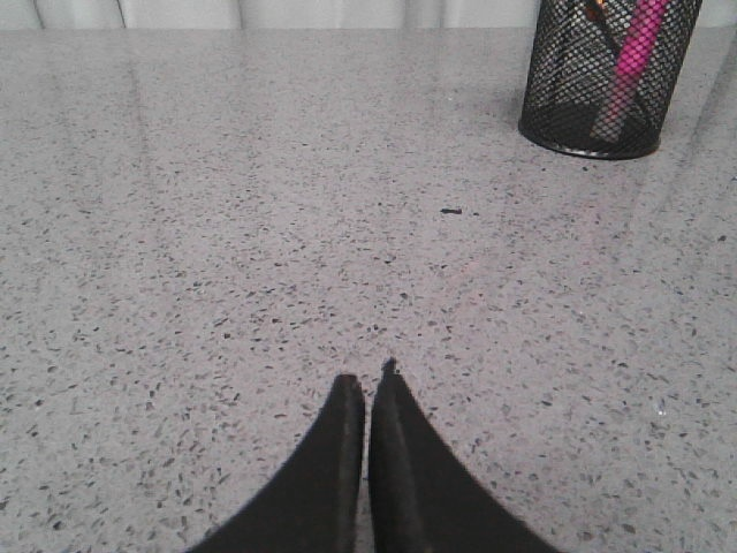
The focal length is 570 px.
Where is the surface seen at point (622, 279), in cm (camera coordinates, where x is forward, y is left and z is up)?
(22.8, -10.1, -1.0)

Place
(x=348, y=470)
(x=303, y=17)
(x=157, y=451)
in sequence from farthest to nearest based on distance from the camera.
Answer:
(x=303, y=17) → (x=157, y=451) → (x=348, y=470)

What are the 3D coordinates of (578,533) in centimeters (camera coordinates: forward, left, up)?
(14.1, -5.1, -6.9)

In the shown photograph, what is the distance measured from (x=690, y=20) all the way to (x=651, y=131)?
58 mm

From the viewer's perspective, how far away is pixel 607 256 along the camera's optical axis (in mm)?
240

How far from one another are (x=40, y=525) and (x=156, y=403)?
4.2cm

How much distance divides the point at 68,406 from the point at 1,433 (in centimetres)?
1.8

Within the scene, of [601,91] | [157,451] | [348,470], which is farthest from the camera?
[601,91]

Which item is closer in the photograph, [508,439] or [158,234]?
[508,439]

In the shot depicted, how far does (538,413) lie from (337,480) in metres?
0.112

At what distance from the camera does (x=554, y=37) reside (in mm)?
310

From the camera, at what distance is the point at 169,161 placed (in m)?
0.312

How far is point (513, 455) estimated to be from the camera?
6.26 inches

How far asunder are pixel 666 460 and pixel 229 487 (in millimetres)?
119

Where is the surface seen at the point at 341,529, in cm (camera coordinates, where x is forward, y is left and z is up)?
(6.4, 0.3, -3.1)

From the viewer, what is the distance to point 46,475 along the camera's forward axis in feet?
0.498

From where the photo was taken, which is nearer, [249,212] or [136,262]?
[136,262]

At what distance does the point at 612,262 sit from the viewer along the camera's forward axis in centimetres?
23.7

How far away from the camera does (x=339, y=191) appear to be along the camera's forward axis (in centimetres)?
28.5

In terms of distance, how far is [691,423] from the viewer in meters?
0.169

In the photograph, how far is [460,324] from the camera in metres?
0.204

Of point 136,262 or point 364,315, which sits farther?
point 136,262
